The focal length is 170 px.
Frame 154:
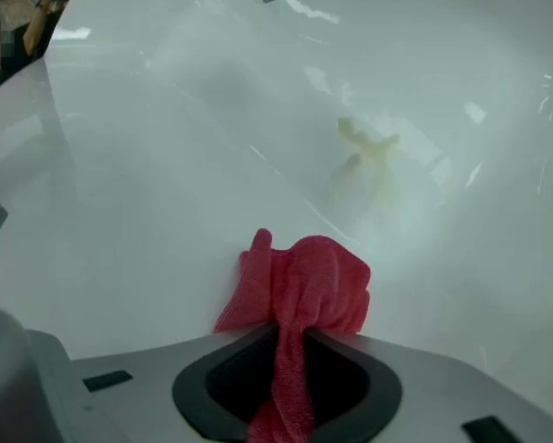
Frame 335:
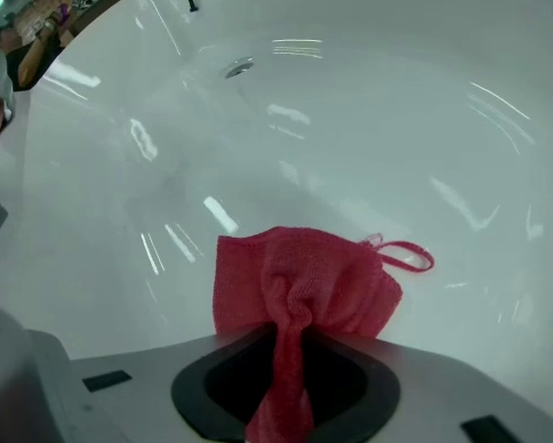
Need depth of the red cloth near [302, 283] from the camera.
99 millimetres.
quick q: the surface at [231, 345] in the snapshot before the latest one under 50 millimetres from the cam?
Nope.
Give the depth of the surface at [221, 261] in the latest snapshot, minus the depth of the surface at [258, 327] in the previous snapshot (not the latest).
21 millimetres.
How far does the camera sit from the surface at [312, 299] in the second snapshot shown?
97 millimetres.
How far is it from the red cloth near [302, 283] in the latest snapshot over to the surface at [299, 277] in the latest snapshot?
4 millimetres.
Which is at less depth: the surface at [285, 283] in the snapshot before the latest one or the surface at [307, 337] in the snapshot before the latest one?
The surface at [307, 337] in the snapshot before the latest one.
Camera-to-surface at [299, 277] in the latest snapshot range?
101 millimetres.
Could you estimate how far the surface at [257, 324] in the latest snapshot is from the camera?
100 millimetres.
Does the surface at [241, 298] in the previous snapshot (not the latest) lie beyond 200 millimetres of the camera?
Nope.
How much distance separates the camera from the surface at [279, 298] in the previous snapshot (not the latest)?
102 millimetres.
